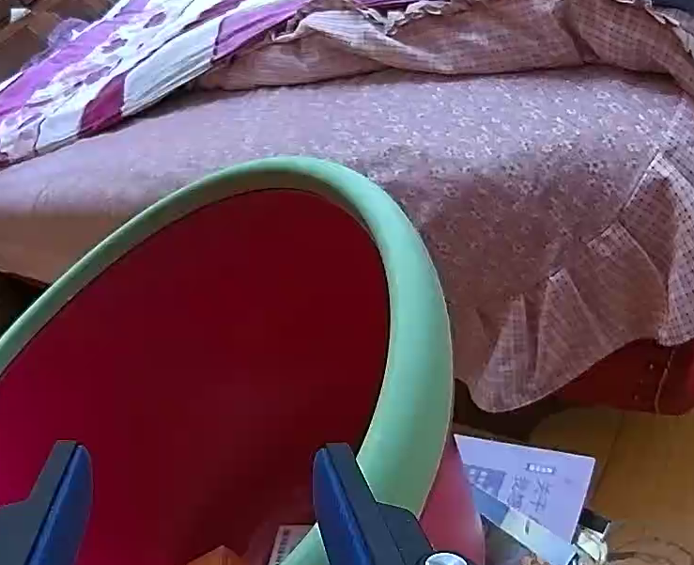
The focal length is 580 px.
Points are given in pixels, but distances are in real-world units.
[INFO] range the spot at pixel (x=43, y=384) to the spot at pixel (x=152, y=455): 0.079 meters
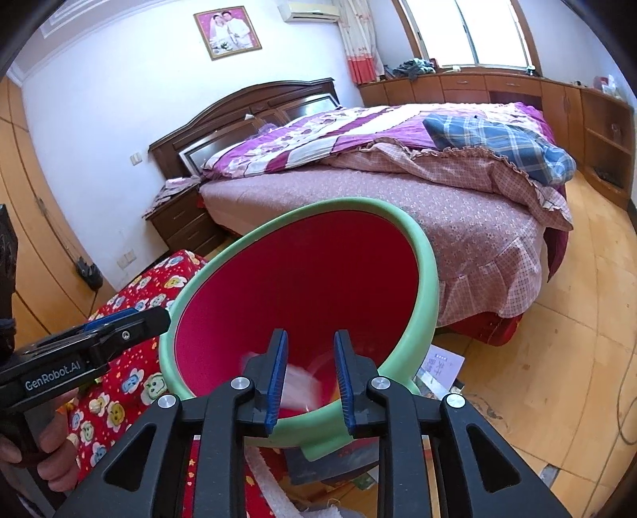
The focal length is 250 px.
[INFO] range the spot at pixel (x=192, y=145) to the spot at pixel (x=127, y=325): 2.042 meters
